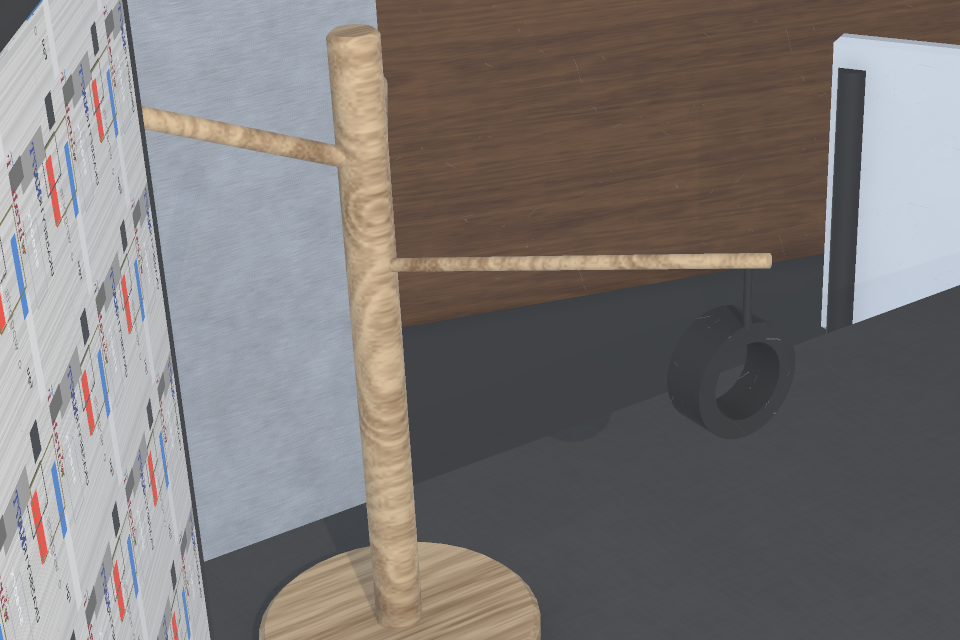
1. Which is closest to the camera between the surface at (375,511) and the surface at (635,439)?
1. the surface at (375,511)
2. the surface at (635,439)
1
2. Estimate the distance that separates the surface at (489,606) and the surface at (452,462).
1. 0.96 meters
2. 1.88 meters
2
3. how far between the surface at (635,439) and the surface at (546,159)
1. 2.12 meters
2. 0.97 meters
1
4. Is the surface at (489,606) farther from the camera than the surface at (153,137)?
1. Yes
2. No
2
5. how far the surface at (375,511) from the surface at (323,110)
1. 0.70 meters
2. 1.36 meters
2
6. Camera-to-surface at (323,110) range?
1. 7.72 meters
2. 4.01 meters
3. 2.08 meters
3
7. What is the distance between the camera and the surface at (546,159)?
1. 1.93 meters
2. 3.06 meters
2
